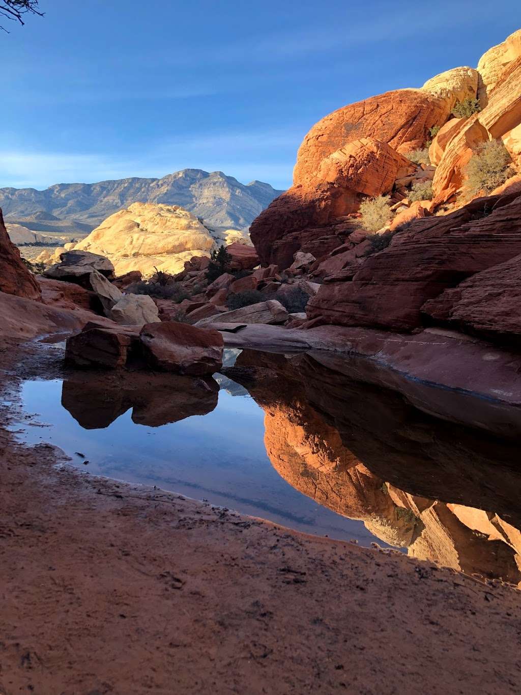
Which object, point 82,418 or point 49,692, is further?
point 82,418

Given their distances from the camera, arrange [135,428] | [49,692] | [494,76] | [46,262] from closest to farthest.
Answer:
[49,692] < [135,428] < [494,76] < [46,262]

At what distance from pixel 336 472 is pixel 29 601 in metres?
3.53

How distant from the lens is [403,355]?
40.5 ft

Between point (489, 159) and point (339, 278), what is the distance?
996 centimetres

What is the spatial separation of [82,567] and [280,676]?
136 centimetres

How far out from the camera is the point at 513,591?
295cm

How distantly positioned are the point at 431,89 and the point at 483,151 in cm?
1656

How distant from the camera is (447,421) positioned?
25.1 ft

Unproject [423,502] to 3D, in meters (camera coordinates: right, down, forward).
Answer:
(1.60, 1.52, 4.50)

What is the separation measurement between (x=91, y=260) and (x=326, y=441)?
72.8 feet

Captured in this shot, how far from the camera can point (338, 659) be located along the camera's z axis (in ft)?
6.93

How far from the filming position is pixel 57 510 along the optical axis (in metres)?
3.48

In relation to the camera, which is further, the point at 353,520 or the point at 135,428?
the point at 135,428

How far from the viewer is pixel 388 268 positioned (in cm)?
1452

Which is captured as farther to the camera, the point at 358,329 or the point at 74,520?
the point at 358,329

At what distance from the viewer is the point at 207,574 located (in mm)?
2816

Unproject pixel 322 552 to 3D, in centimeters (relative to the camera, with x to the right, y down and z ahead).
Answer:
(44, 144, 322)

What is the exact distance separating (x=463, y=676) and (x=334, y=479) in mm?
2934

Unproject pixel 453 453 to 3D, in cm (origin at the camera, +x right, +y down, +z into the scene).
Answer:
(259, 142, 614)

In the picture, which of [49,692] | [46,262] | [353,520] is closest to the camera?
[49,692]

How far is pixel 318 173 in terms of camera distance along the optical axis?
3222 cm

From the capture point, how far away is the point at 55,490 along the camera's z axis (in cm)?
385
